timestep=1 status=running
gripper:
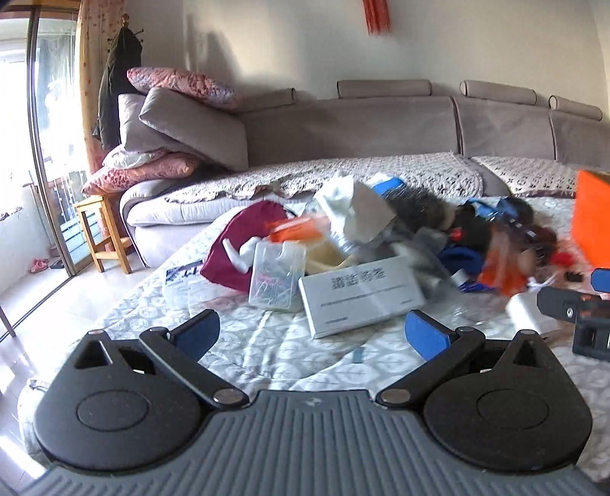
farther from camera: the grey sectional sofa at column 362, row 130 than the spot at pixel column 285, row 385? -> yes
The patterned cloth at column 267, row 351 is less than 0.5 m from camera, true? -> yes
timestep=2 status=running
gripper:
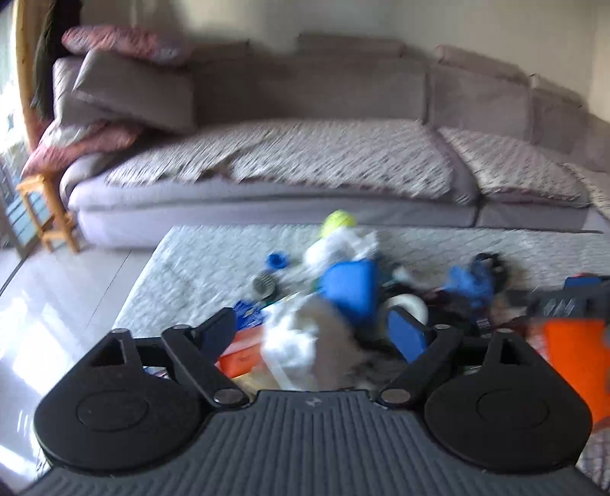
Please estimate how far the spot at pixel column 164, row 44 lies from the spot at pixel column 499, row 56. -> 1.534 m
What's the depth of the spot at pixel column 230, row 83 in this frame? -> 1.099 m
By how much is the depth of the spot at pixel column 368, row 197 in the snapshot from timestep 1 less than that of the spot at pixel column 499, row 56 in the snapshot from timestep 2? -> 0.750 m
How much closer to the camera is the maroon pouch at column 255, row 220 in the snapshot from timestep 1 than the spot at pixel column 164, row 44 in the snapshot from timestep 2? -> 0.441 m
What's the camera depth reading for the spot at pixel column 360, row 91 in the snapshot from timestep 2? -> 1.121 m
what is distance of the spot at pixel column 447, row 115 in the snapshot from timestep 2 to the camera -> 1.154 m
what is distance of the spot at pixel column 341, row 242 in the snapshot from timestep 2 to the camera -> 0.327 m
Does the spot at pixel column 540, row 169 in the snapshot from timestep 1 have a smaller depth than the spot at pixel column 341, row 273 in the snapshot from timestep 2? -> no
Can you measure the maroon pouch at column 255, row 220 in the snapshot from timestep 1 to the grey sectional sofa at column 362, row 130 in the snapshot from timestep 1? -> 1.157 m
